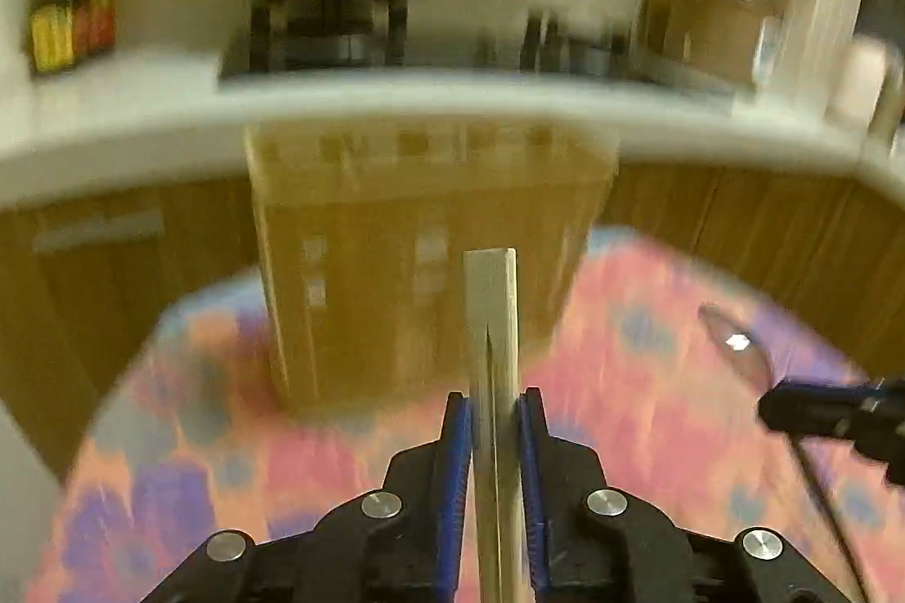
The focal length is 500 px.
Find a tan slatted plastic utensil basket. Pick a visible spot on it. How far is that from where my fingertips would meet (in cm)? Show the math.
Where the fingertips would meet: pixel (495, 415), depth ~ 13.1 cm
Tan slatted plastic utensil basket: pixel (372, 213), depth ~ 20.2 cm
Forward = object depth - fingertip depth = 20.2 - 13.1 = 7.1 cm
Right of the fingertips ~ -5.1 cm
Down from the fingertips ~ -6.4 cm
Straight-line distance = sqrt(forward**2 + right**2 + down**2) = sqrt(7.1**2 + (-5.1)**2 + (-6.4)**2) = 10.8 cm
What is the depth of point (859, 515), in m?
0.251
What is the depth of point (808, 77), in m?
1.214
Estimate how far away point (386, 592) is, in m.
0.065
